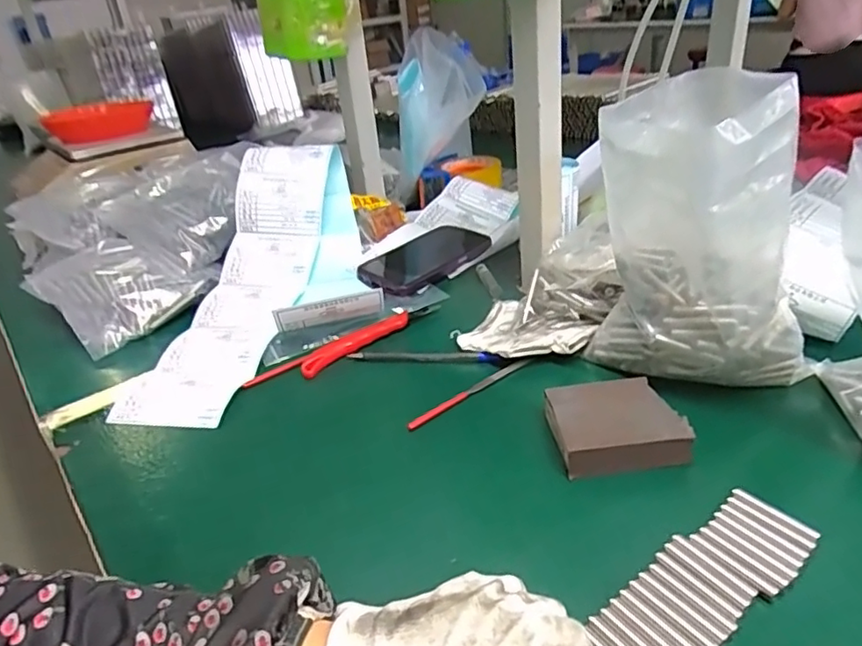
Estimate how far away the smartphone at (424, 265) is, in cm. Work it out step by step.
Opposite edges: (371, 287), (482, 233)
Physical size parallel to the image plane: about 14.4 cm
Size in the image = sqrt((482 - 371)^2 + (287 - 233)^2) = 123 px
Focal length: about 600 px
Distance from the camera = focal length * physical size / size in the image = 600 * 14.4 / 123 = 70.2 cm
